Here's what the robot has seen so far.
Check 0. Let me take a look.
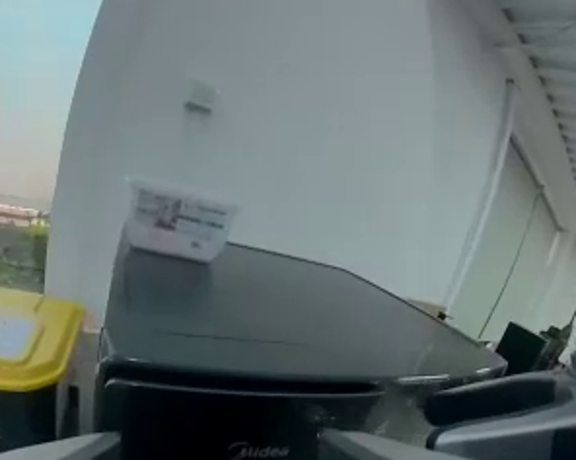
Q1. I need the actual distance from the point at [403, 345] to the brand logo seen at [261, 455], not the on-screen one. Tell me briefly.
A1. 221mm or so.

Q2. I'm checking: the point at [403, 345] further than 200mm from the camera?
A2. Yes.

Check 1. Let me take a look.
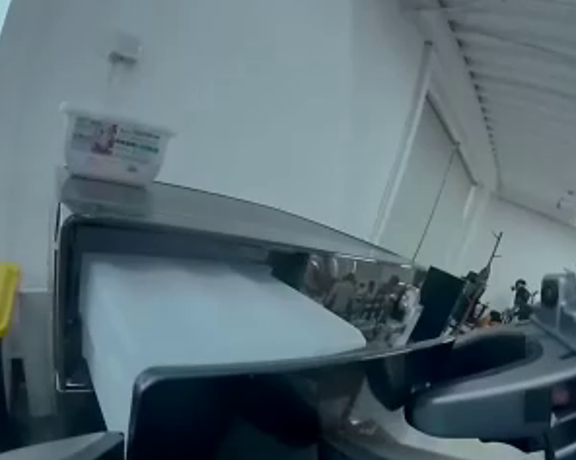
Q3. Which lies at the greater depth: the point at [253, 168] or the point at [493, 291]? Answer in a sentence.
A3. It's the point at [493, 291].

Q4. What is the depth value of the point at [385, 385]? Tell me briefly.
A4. 115mm, roughly.

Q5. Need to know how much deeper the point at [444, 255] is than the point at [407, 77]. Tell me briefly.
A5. Something like 2793mm.

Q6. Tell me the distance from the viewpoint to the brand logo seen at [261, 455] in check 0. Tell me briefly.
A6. Estimated at 166mm.

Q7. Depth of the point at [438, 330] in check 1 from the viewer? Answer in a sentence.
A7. It's roughly 2809mm from the lens.

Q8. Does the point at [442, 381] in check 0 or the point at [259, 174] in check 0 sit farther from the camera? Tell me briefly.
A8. The point at [259, 174] in check 0.

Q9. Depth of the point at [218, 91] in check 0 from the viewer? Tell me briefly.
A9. Estimated at 916mm.

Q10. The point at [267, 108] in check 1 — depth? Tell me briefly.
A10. About 1252mm from the camera.

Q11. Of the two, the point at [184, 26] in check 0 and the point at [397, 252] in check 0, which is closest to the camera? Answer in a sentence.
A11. The point at [184, 26] in check 0 is closer.

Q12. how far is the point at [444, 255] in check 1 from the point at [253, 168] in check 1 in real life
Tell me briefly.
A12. Roughly 4578mm in a straight line.

